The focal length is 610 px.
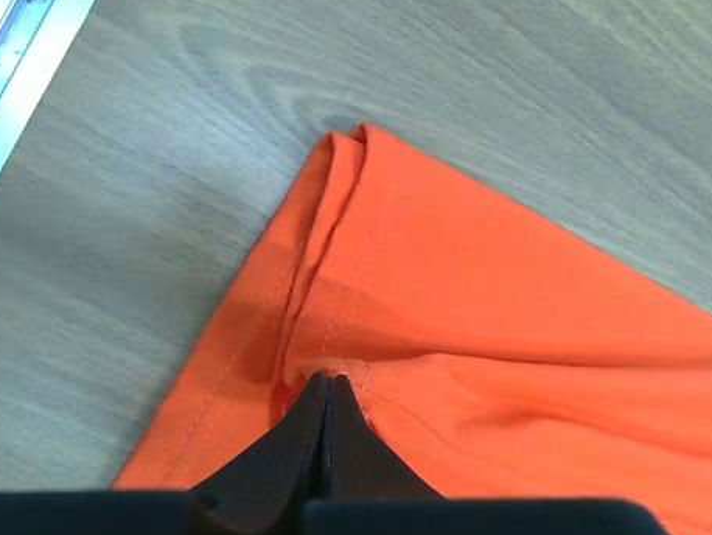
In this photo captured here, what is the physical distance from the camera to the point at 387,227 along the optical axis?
0.206m

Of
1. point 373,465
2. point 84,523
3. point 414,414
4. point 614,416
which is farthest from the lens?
point 614,416

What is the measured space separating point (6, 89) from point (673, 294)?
0.246 m

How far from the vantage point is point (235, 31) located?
0.192 meters

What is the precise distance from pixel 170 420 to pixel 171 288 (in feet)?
0.141

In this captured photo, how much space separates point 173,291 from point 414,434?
0.314 ft

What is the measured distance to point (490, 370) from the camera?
0.706 feet

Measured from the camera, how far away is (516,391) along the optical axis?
0.722 feet

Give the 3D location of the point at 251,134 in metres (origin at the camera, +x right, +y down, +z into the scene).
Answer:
(-0.033, -0.042, 0.196)

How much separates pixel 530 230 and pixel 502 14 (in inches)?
2.92

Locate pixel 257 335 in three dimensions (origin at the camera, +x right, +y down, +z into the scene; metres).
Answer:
(-0.032, 0.022, 0.197)

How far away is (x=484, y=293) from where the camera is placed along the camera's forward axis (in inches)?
8.47

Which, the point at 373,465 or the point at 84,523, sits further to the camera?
the point at 373,465

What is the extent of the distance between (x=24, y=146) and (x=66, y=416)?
0.272 feet

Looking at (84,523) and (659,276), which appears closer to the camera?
(84,523)

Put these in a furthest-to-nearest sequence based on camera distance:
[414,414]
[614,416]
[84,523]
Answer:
[614,416], [414,414], [84,523]

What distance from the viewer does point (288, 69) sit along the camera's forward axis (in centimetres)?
19.7

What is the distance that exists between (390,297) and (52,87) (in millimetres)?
121

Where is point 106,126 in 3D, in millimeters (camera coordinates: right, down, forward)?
(-75, -42, 185)

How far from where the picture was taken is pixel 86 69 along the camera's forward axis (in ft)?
0.598

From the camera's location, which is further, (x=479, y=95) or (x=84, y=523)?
(x=479, y=95)

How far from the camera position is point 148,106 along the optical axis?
0.615ft

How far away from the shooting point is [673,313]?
0.773 ft
